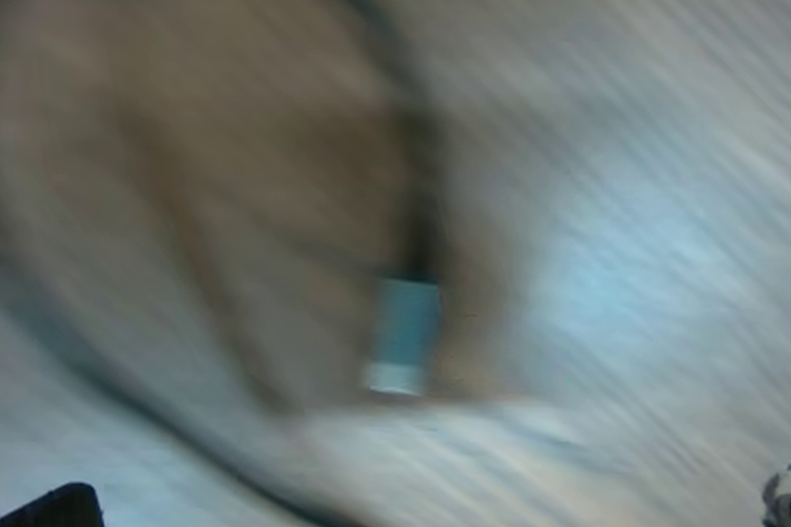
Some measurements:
> I'm curious how wide the connector at pixel <411, 296> is. [mm]
14
> I'd like the distance from the camera to the connector at pixel <411, 296>. [mm]
164
> Determine the length of the connector at pixel <411, 296>. [mm]
29
